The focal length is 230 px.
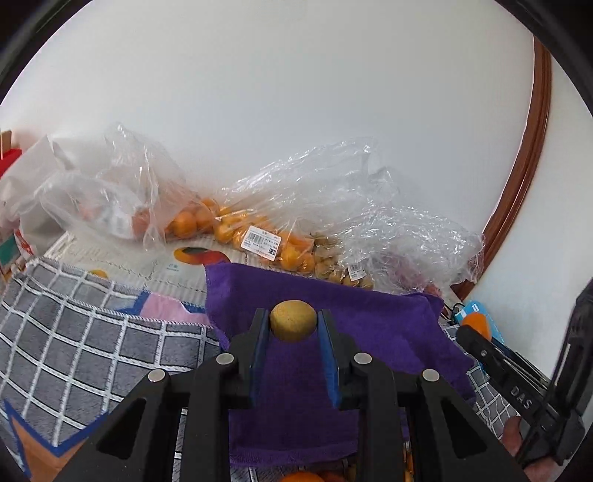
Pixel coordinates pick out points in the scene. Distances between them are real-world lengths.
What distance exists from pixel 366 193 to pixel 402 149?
0.13 m

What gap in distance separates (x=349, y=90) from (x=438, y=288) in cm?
44.8

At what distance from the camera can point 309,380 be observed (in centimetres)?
20.5

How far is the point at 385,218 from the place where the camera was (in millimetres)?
342

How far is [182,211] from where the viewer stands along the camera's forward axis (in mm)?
311

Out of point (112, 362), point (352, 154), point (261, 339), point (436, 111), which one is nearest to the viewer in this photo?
point (261, 339)

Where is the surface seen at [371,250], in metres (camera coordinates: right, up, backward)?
(0.124, 0.011, -0.343)

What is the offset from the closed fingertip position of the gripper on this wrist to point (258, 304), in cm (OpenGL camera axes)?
(-3.8, -1.7, -12.0)

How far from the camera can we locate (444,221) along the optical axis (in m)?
0.28

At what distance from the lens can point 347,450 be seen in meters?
0.12

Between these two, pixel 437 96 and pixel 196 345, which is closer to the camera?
pixel 196 345

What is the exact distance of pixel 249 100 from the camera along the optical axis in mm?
303

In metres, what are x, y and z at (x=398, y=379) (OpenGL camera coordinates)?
(0.038, -0.044, -0.068)

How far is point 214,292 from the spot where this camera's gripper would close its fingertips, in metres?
0.12

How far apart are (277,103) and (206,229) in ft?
0.78

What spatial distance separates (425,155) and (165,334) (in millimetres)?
529

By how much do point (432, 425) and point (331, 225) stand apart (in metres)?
0.35

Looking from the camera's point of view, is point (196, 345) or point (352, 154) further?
point (352, 154)

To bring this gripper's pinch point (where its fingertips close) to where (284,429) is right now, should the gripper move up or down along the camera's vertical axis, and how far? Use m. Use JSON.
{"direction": "down", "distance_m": 0.111}

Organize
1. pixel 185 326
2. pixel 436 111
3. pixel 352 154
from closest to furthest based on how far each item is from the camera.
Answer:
pixel 185 326 < pixel 352 154 < pixel 436 111

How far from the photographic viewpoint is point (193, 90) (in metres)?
0.28

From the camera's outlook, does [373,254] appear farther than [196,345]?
Yes

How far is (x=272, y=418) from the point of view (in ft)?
0.52

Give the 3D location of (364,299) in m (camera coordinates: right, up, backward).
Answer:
(0.103, -0.059, -0.313)

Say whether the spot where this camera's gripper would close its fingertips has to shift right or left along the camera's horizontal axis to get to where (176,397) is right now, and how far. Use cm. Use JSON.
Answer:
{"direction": "left", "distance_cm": 4.1}

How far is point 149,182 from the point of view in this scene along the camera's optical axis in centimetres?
17.7

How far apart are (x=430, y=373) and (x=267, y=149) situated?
1.247 ft
